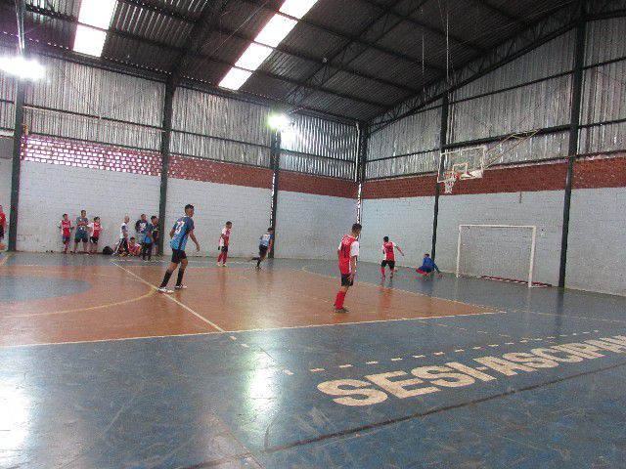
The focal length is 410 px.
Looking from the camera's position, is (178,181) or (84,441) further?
(178,181)

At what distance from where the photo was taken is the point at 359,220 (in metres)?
28.6

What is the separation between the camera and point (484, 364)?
5562 millimetres

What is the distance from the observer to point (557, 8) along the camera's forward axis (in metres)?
18.1

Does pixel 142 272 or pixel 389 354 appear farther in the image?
pixel 142 272

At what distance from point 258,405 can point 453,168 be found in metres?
18.9

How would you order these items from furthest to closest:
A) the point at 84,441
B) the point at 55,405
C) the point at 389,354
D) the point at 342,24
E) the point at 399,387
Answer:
the point at 342,24, the point at 389,354, the point at 399,387, the point at 55,405, the point at 84,441

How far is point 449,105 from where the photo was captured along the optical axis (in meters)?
23.2

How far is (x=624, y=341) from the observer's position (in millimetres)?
7453

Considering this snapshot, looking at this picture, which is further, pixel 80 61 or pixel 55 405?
pixel 80 61

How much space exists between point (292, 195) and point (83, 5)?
46.4ft

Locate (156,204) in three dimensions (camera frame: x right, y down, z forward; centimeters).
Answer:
(-845, -161, 2222)

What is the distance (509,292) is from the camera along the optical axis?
14445 millimetres

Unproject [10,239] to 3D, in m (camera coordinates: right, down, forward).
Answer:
(-14.02, 0.25, 19.11)

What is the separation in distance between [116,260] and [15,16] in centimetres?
1122

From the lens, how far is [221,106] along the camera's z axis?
77.4 feet

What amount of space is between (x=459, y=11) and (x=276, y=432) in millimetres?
19355

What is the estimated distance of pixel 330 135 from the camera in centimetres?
2728

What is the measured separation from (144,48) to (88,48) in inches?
101

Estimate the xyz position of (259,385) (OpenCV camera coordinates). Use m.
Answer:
(-0.57, 1.61, 4.41)

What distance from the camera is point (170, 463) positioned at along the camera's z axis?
2.85 meters

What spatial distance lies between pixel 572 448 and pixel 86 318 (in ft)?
23.0

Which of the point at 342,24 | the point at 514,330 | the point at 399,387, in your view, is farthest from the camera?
the point at 342,24
